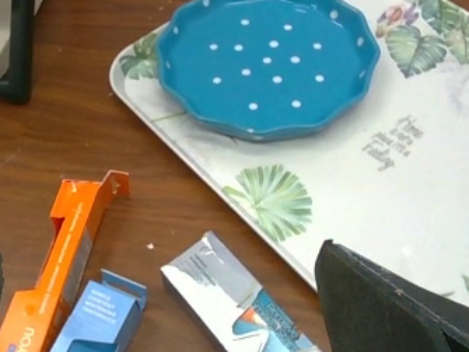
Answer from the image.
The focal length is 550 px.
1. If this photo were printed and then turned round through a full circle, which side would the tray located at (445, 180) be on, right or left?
Right
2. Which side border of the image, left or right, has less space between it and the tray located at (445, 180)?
Right
